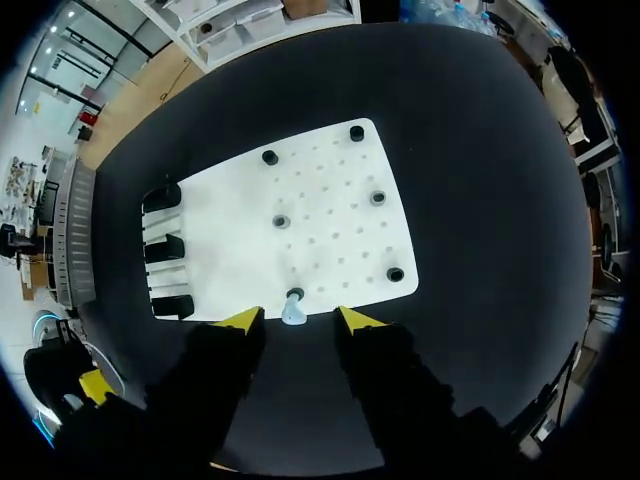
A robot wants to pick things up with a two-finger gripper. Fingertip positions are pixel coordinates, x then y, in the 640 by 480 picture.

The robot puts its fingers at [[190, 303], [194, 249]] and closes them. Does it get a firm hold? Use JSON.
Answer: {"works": false, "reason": "slips"}

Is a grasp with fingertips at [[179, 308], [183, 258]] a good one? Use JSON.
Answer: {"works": false, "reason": "finger_hits_object"}

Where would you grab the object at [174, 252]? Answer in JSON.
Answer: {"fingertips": [[182, 219], [186, 274]]}

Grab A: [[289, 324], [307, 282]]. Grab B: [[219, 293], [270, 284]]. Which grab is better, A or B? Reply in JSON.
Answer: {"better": "A", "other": "misses"}

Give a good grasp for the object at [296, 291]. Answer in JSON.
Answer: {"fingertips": [[277, 306], [321, 298]]}

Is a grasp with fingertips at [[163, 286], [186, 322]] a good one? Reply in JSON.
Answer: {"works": true}

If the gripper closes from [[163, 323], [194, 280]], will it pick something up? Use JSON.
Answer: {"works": true}

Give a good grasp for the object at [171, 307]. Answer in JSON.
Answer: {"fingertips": [[174, 285], [181, 323]]}

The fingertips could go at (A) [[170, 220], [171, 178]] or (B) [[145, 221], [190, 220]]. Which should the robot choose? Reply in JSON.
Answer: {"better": "A", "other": "slips"}

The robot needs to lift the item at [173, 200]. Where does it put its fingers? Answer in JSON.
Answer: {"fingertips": [[150, 218], [185, 180]]}

